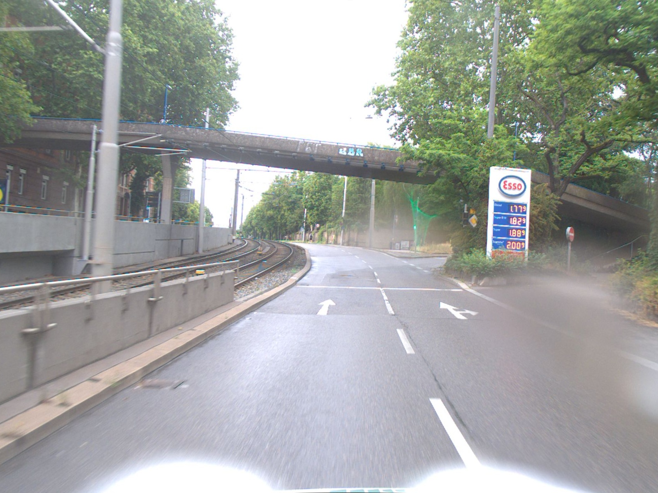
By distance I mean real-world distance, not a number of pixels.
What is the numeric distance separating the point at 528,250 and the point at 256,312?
55.3 feet

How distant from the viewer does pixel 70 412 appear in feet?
18.7

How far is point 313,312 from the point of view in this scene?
15526mm

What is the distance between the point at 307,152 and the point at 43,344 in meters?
31.4

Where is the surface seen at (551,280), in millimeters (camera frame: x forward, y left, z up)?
(28065, -9496, -1402)

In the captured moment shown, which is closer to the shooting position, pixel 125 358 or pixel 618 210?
pixel 125 358

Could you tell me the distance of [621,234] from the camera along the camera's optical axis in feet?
148

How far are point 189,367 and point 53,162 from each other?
179ft

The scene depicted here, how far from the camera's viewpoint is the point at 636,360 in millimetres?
9499

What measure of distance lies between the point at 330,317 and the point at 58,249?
1480 centimetres

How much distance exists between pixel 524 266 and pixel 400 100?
50.2 feet

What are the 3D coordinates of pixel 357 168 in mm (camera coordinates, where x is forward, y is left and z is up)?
(37821, -1654, 4247)

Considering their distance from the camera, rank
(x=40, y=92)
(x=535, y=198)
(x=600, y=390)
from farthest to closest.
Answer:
1. (x=40, y=92)
2. (x=535, y=198)
3. (x=600, y=390)

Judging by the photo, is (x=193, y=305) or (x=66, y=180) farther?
(x=66, y=180)

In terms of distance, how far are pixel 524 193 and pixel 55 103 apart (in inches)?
1417

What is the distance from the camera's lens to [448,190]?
1255 inches

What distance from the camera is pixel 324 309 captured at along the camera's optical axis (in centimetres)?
1615

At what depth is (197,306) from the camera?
12167 millimetres

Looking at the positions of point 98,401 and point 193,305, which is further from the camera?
point 193,305

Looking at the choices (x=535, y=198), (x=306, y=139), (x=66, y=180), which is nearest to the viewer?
(x=535, y=198)

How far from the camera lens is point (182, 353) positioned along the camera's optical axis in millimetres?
9176

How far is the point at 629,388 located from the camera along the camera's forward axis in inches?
298

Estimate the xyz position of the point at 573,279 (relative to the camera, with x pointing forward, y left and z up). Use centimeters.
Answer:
(2887, -1076, -137)
